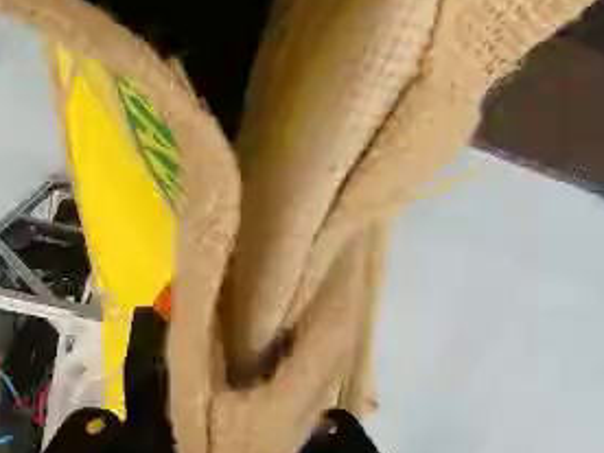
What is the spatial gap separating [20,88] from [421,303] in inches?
42.05

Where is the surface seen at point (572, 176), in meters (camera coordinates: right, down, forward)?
(0.264, -0.051, 0.575)

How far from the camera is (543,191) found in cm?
131.0

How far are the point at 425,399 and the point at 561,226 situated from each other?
551 mm

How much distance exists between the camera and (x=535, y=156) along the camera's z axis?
561mm

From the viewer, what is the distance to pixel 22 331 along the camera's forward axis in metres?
0.729

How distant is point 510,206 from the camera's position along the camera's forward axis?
1.315 meters

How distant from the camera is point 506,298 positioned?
4.606 feet

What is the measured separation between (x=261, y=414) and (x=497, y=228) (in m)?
1.304

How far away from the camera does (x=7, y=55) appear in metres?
1.002

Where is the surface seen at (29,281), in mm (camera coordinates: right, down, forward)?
(-362, 75, 649)

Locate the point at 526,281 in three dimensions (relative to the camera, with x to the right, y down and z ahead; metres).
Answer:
(0.532, 0.131, 1.396)

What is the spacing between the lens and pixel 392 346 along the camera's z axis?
140.8cm

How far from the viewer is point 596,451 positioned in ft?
5.306

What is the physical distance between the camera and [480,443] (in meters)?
1.555
